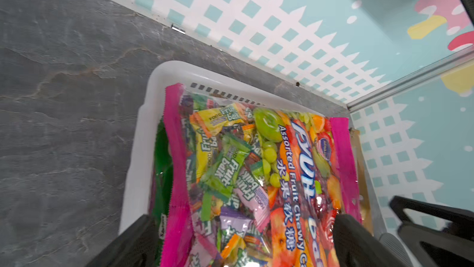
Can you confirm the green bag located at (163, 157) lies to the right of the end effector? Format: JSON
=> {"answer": false}
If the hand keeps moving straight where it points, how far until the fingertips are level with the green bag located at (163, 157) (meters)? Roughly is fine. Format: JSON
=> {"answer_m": 0.09}
